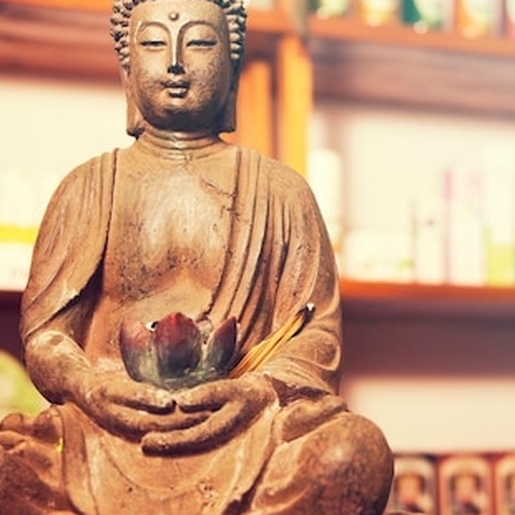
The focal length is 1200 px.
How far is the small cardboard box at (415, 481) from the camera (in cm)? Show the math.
Opposite edges: (412, 455), (412, 511)
Real size ≈ 9.4 cm
Size in the image = 511 - 455 = 56 px
Depth = focal length × real size / size in the image = 1200 × 9.4 / 56 = 201.4 cm
